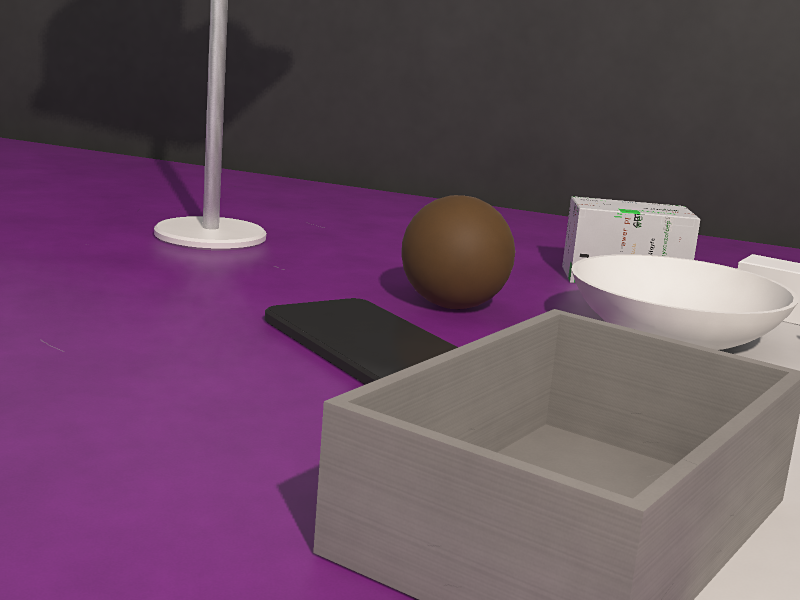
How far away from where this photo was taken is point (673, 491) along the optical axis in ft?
1.080

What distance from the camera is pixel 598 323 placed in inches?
19.33

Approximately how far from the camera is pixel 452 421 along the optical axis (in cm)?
43.8

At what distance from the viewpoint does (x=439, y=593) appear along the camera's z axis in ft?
1.171

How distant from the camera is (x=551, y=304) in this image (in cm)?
73.8

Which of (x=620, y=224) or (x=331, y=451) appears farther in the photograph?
(x=620, y=224)

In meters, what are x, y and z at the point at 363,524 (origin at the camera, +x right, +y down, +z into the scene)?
(-0.012, 0.076, 0.371)

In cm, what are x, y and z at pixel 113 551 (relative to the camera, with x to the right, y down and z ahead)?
(-9.9, 8.7, 37.8)

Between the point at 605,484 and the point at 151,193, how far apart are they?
641 millimetres

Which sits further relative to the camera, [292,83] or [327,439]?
[292,83]

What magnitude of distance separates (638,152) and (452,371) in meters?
0.672

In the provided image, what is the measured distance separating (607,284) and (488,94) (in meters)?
0.407

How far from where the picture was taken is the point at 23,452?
1.470 feet

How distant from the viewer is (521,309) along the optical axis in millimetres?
720

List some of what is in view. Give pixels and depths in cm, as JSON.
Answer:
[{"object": "bowl", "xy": [683, 292], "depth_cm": 73.1}, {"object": "bin", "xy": [569, 424], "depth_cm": 50.8}]

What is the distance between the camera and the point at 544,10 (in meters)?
1.041

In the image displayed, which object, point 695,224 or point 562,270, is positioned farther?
point 562,270

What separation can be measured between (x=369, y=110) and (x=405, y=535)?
0.803m
